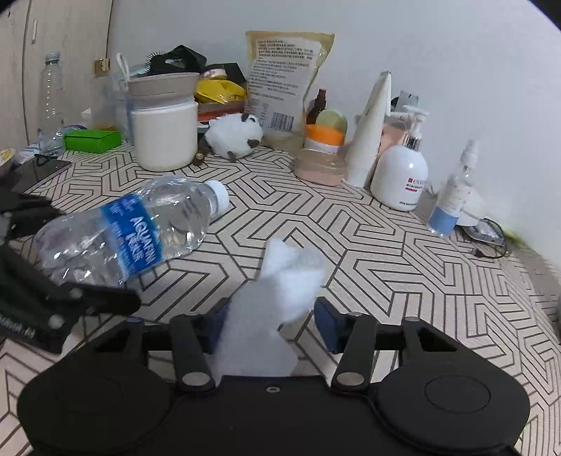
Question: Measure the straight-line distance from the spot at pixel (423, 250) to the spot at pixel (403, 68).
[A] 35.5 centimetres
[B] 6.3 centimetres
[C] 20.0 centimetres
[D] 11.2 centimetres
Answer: A

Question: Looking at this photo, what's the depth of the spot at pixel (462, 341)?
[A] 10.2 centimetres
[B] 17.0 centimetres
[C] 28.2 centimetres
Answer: B

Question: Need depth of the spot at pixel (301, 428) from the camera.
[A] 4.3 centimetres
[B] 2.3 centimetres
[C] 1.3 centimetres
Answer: A

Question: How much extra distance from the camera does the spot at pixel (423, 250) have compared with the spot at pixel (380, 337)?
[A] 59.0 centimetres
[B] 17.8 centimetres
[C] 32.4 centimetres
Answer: B

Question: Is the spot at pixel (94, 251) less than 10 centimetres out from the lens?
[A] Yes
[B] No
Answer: B

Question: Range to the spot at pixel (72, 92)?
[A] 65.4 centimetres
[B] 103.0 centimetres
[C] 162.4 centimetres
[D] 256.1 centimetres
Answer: A

